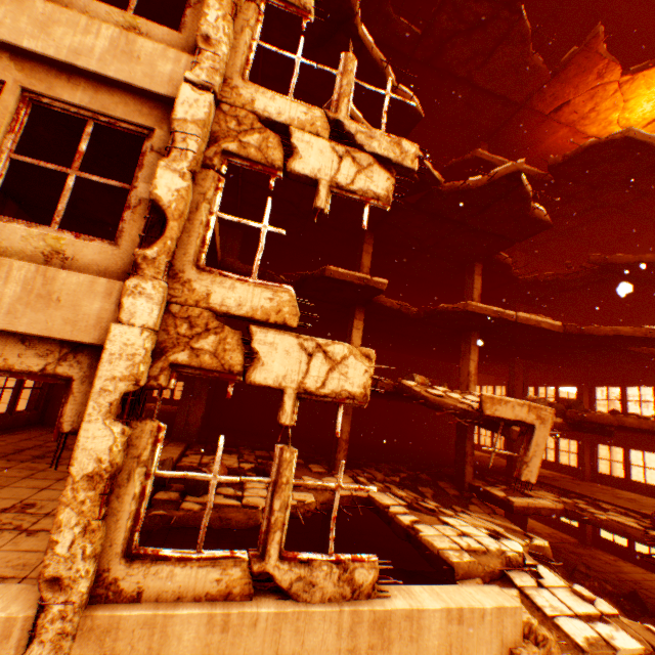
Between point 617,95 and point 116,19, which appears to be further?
point 617,95

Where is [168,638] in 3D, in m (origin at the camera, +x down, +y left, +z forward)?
(2.86, 1.47, 3.02)

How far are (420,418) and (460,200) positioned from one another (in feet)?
46.5

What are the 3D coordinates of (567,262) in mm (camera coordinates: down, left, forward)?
(-2694, -9950, 13578)

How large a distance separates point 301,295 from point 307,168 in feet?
24.9

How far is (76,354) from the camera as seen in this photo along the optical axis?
3.31 m

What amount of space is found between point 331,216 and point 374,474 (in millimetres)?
9291

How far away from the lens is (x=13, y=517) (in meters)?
4.52

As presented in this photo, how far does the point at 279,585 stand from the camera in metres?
3.48

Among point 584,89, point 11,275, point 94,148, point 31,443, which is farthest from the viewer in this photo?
point 584,89

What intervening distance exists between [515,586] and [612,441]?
621 inches

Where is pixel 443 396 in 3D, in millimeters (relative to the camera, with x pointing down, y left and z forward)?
(1882, -3164, 8922)

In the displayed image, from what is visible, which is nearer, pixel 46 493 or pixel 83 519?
pixel 83 519

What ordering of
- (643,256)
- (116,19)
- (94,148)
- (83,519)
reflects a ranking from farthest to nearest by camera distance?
1. (643,256)
2. (94,148)
3. (116,19)
4. (83,519)

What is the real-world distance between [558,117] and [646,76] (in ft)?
8.50

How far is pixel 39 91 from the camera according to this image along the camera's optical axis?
3.62 m

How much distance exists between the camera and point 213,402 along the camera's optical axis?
56.6 ft

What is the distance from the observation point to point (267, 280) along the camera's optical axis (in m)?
10.8

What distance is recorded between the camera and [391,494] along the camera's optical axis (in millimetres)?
8883

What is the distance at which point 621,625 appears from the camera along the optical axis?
16.5 feet

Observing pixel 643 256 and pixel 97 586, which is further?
pixel 643 256

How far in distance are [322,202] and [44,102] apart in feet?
10.8

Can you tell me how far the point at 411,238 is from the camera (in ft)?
41.5
